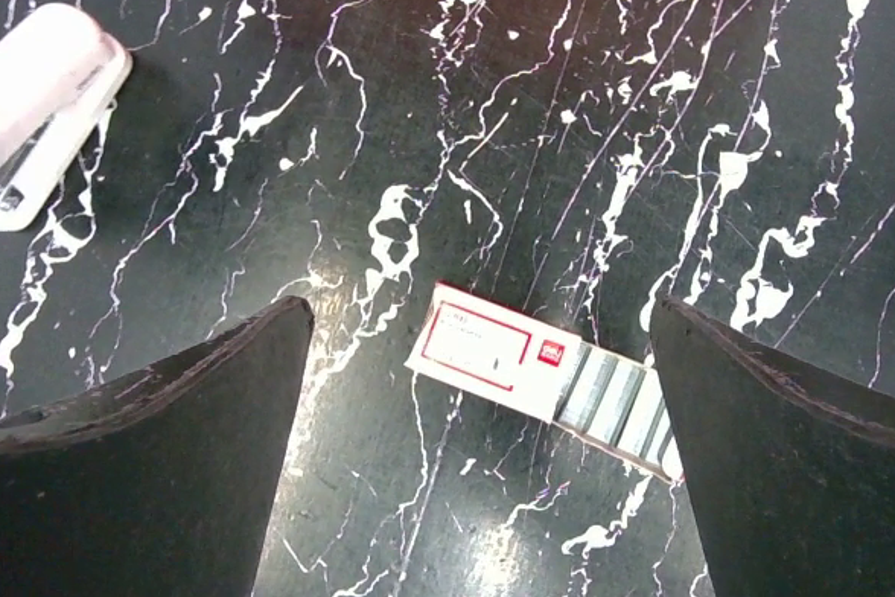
1. Estimate the straight-line distance from the gripper tips to the red-and-white staple box located at x=486, y=341. Tell me briefly.
About 4.4 inches.
